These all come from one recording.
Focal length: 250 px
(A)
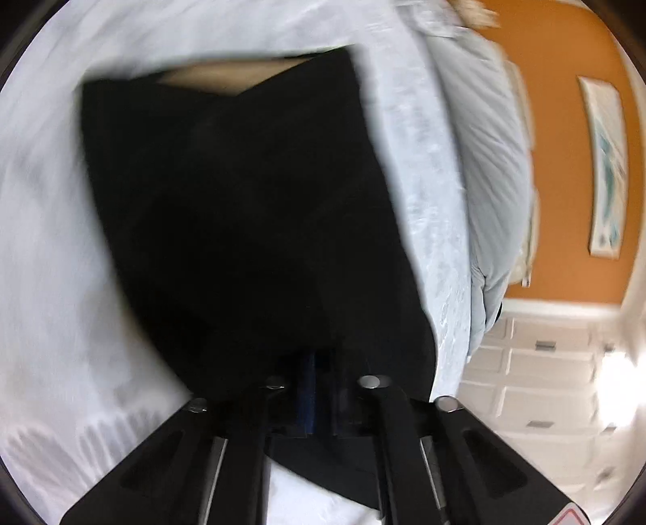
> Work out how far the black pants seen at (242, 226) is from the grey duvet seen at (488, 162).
They're about 79.6 cm apart.
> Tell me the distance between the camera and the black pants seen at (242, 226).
Looks like 11.7 cm.
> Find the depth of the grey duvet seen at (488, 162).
Approximately 59.9 cm.
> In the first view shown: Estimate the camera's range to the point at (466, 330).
Somewhere near 102.4 cm.
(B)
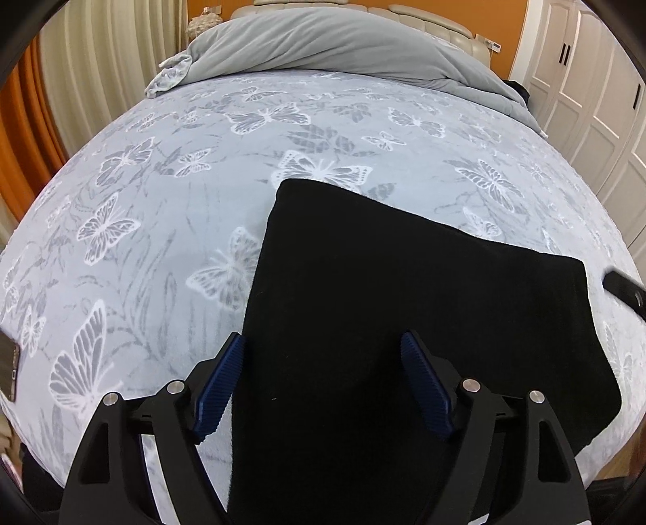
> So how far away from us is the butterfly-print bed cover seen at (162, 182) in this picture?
Close to 25.2 cm.
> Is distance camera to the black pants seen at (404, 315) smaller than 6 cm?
no
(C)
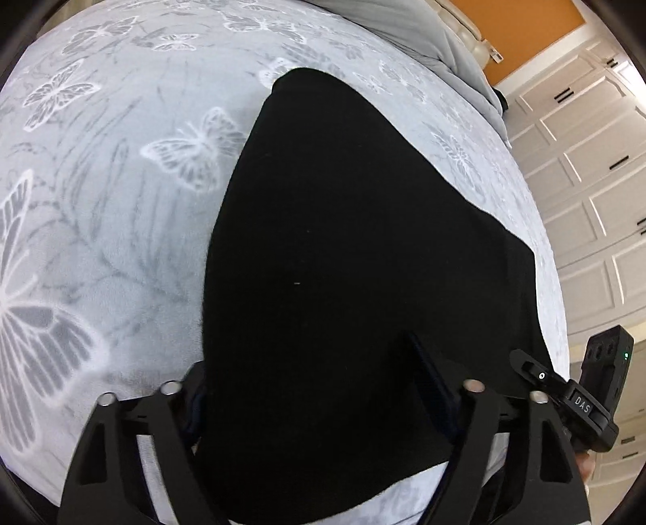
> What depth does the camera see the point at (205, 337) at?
About 9.3 cm.
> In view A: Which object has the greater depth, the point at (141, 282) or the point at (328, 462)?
The point at (328, 462) is the more distant one.
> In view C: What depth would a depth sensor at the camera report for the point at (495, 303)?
The point at (495, 303) sits about 18.4 cm away.
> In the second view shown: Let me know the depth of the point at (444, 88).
I'd estimate 69.2 cm.
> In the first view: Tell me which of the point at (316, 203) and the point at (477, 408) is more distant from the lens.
Looks like the point at (477, 408).
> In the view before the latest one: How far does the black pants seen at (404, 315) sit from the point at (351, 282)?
My estimate is 3.9 cm.
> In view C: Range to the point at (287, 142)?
13.5 cm.
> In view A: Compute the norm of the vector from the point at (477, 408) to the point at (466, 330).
Roughly 98.5 cm.
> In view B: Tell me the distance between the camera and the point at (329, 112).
It's roughly 39.5 cm from the lens.
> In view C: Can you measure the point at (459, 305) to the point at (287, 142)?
Around 15.7 cm, point to point.
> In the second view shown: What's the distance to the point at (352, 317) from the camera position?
Close to 14.2 cm.
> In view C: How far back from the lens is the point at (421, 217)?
16.9 cm.
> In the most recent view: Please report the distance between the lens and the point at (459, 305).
Maybe 15.8 cm.
